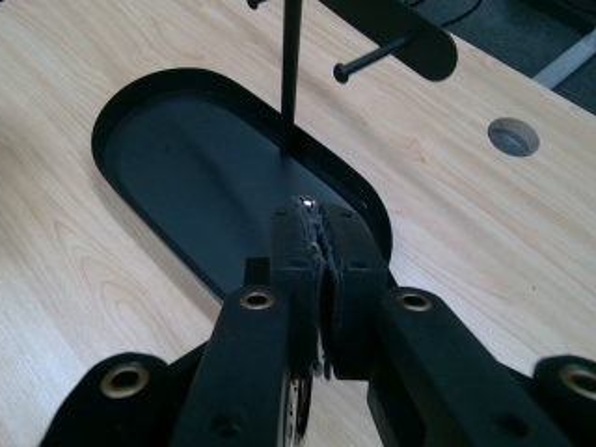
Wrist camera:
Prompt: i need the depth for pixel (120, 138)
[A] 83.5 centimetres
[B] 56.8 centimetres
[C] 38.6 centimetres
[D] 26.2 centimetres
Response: C

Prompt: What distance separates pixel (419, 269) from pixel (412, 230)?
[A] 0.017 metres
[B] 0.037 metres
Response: B

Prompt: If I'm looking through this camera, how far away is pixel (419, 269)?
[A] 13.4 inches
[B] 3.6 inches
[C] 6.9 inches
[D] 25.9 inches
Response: A

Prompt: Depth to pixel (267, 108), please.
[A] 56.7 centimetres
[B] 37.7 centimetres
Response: B

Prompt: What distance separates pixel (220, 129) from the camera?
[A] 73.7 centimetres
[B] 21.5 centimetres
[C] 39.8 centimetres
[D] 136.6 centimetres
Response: C

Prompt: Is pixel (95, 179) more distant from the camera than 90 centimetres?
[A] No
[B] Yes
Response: A

